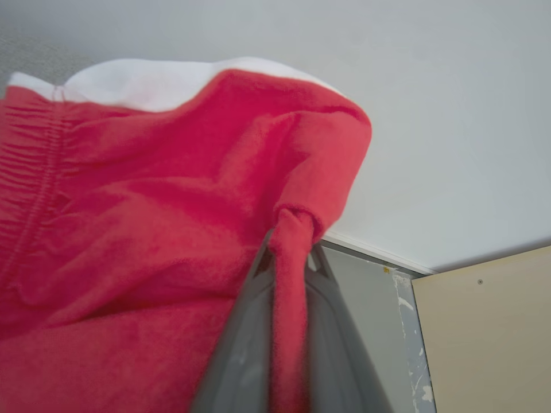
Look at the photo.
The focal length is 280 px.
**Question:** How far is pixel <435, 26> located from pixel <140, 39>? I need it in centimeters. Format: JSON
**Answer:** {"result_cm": 28.3}

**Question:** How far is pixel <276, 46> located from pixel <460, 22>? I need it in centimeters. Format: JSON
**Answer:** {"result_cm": 17.4}

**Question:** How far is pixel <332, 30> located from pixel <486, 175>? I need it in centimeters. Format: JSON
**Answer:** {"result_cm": 33.1}

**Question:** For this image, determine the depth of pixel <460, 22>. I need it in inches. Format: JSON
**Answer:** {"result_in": 9.9}

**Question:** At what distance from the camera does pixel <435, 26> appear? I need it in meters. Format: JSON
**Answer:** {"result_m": 0.259}

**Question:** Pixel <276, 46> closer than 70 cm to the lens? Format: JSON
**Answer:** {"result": true}

